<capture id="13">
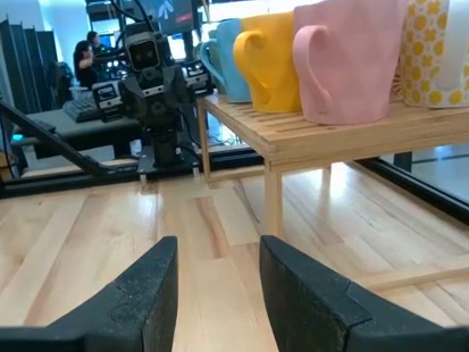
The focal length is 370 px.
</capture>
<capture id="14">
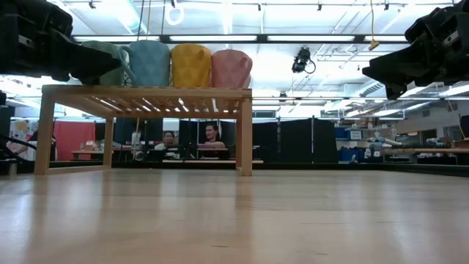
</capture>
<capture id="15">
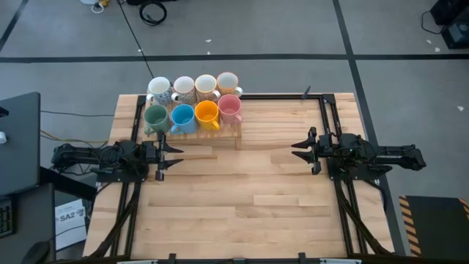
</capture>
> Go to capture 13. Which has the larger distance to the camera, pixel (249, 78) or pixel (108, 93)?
Pixel (108, 93).
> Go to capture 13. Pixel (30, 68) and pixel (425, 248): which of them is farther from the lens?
Pixel (30, 68).
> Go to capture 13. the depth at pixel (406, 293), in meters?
0.37m.
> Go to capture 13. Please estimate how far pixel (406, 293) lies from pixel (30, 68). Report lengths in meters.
4.97m.
